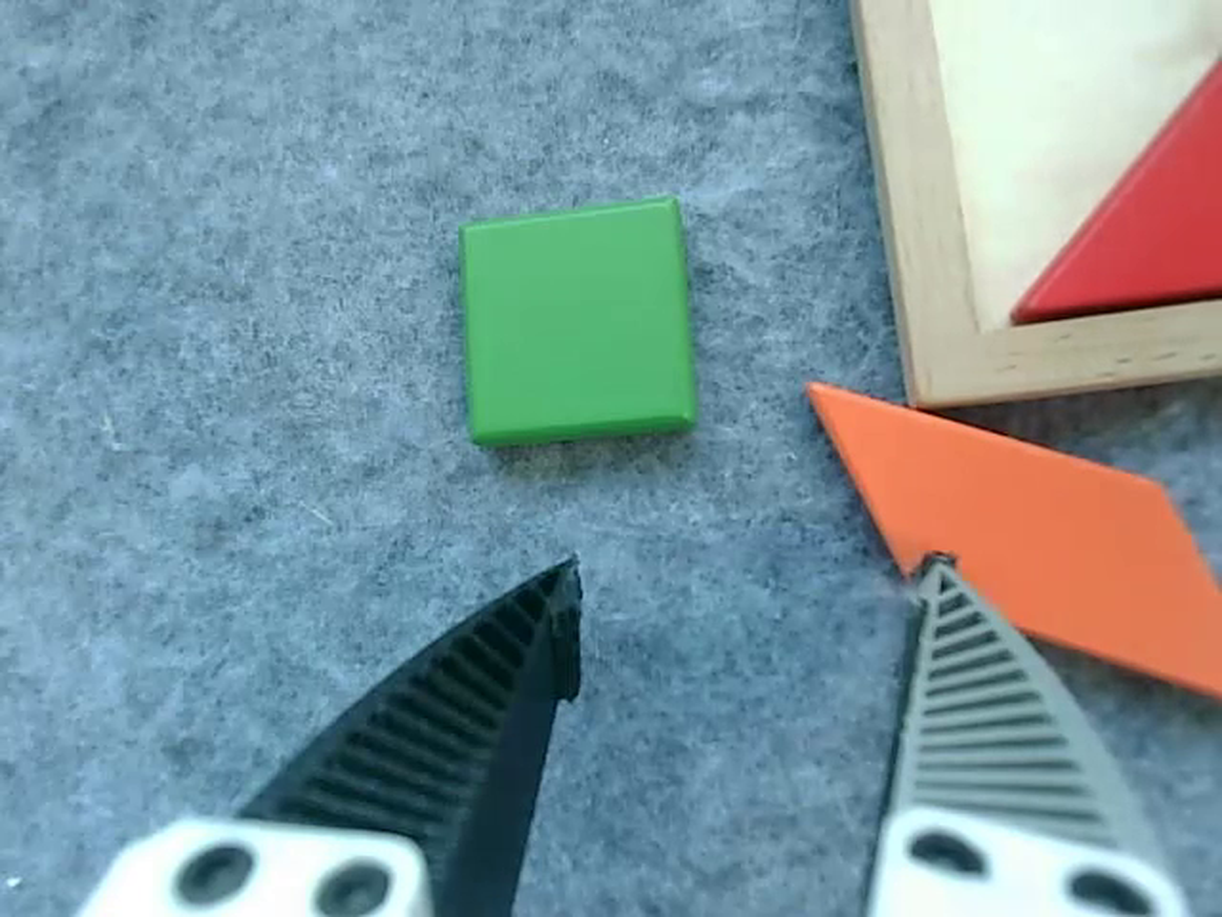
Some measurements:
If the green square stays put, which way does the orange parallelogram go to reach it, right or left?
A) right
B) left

B

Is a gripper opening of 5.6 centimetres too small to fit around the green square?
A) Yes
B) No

B

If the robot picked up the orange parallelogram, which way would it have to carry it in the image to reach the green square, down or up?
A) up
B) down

A

